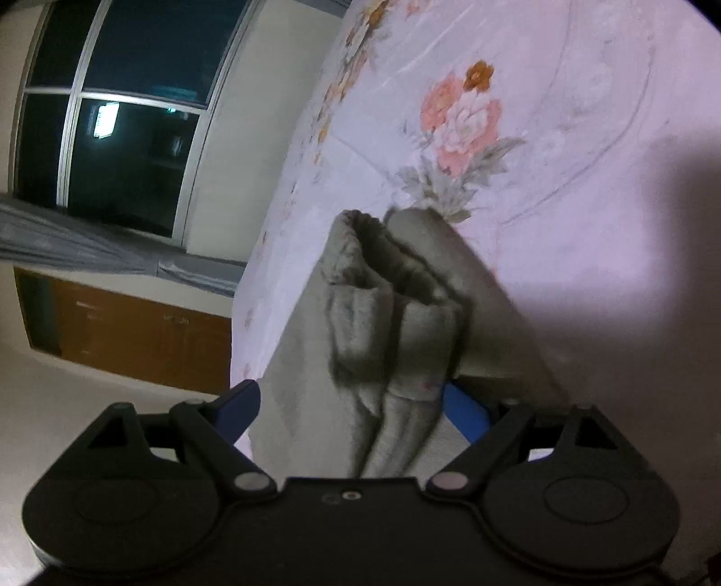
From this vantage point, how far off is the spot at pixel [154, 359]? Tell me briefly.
Somewhere near 2202 mm.

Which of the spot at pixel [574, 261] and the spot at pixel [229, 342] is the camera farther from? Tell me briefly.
Looks like the spot at pixel [229, 342].

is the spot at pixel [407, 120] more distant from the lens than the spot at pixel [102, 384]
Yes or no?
No.

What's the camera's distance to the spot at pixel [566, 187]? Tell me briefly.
123 mm.

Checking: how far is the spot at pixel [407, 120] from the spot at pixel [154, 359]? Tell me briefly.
Around 2551 mm, point to point.

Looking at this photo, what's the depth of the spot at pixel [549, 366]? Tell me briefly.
About 120 mm from the camera.

